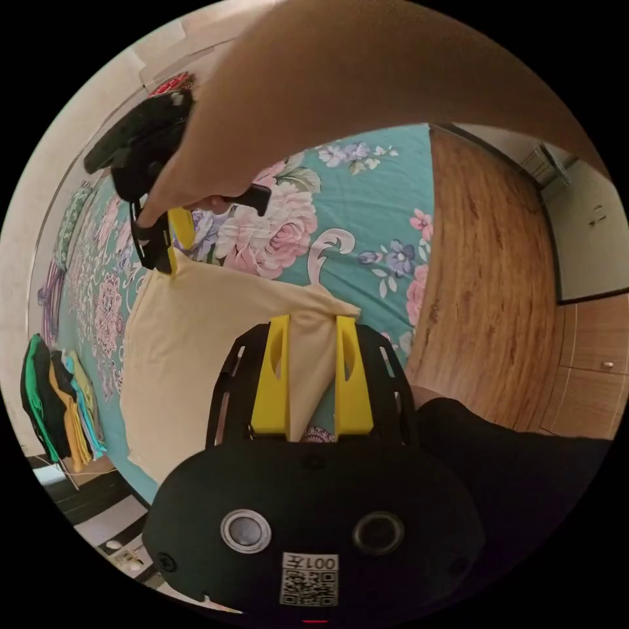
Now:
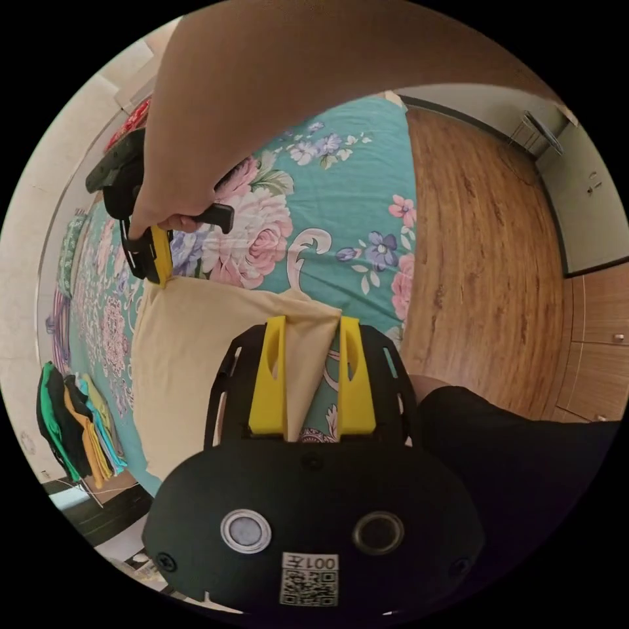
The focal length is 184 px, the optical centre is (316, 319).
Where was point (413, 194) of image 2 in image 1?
[431, 210]
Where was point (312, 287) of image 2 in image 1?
[332, 285]
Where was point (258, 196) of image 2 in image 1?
[283, 190]
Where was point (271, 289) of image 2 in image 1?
[290, 281]
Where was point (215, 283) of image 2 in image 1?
[229, 269]
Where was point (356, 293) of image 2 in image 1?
[373, 296]
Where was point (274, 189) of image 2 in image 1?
[301, 186]
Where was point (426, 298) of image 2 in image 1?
[422, 311]
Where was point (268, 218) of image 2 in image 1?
[293, 213]
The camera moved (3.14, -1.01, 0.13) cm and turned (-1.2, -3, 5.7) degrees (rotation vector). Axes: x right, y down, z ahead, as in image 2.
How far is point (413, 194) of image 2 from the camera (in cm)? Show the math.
Match in image 1: (431, 210)
Lens distortion: too large to triangulate
Estimated depth ≈ 20.0 cm
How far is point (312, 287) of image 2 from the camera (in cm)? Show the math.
Match in image 1: (332, 285)
Lens distortion: small
Corrected for the turn = (332, 285) rotated by (1.2, 3, -5.7) degrees = (338, 279)
Parallax in x = 338 − 312 = 26 px
Pixels from centre = 338 − 316 = 22 px
Depth = (focal length × move right − pixels from centre × move ahead) / parallax = (184 × 3.14 − 22 × 0.13) / 26 = (577.76 − 2.86) / 26 = 574.9 / 26 = 22.1 cm
